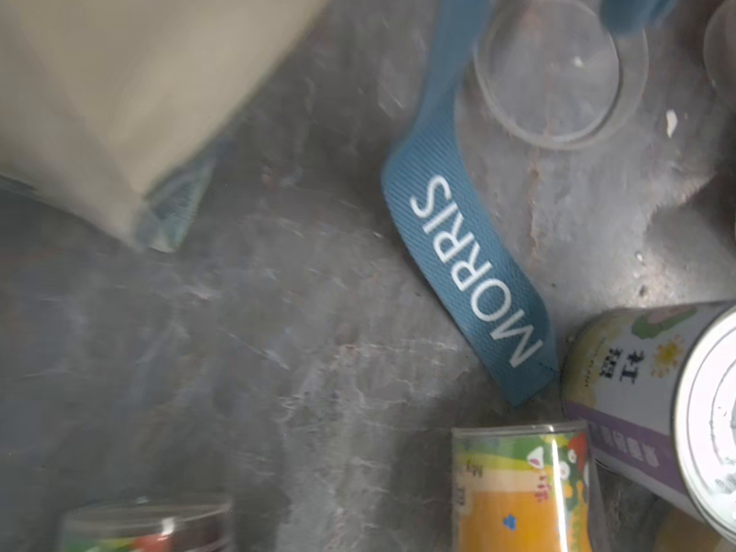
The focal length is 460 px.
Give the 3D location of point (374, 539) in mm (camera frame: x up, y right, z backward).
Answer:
(-111, 4, -200)

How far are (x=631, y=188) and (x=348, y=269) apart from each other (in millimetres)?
141

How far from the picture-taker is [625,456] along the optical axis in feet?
0.51

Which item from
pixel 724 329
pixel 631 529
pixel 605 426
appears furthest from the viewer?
pixel 631 529

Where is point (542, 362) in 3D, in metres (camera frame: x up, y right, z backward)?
(-0.038, 0.082, -0.203)

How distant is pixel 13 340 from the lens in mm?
211

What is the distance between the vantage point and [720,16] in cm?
18.6

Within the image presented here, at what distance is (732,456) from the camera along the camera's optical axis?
123 millimetres

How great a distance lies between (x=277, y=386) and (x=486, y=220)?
0.384 ft

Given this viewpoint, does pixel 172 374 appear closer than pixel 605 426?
No

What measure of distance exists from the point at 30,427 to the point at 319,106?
0.577ft

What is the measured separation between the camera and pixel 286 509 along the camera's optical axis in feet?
0.66

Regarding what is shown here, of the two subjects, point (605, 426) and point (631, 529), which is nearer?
point (605, 426)

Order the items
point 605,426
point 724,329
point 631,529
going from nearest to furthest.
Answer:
point 724,329 → point 605,426 → point 631,529

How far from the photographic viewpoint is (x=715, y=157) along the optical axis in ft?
0.69

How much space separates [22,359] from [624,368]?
0.24 metres

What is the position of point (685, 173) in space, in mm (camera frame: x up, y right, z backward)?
(47, 157, -210)

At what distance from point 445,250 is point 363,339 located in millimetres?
53

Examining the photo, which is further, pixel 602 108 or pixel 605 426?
pixel 602 108

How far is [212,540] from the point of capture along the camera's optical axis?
0.547 feet

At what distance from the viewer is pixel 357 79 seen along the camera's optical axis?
216mm

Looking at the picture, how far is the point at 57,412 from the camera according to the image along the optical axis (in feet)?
0.68

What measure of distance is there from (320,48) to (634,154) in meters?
0.15
